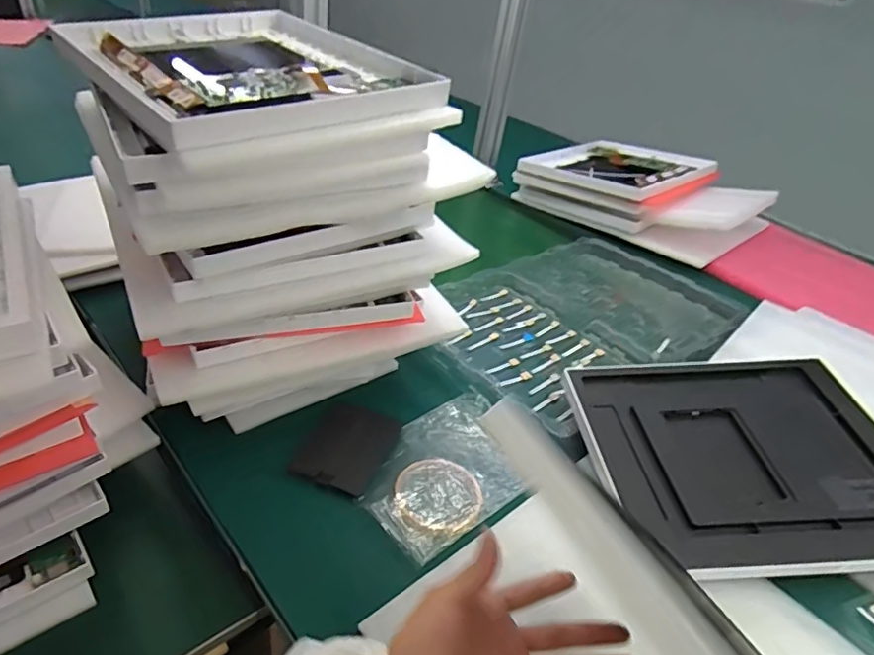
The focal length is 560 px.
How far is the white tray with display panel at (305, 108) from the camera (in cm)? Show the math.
Edge pixels: (51, 30), (448, 96)
Real span ≈ 37.9 cm
Span in the image = sqrt((448 - 51)^2 + (96 - 30)^2) = 402 px
Distance = focal length * real span / span in the image = 560 * 37.9 / 402 = 52.8 cm
